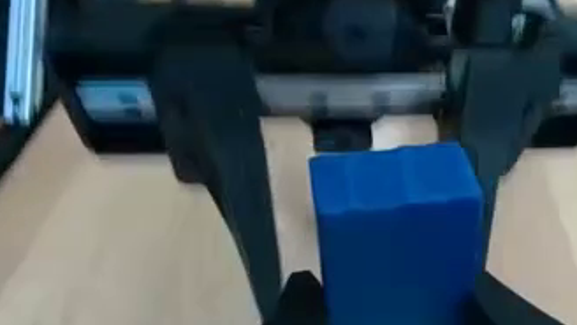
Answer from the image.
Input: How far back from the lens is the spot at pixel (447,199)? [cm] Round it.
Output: 8 centimetres
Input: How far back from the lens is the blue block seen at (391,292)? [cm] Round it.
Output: 9 centimetres
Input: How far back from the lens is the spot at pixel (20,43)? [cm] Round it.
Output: 46 centimetres
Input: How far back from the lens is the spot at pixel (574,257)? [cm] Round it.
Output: 33 centimetres
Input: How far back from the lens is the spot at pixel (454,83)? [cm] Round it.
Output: 17 centimetres
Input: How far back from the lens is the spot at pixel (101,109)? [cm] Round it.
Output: 19 centimetres
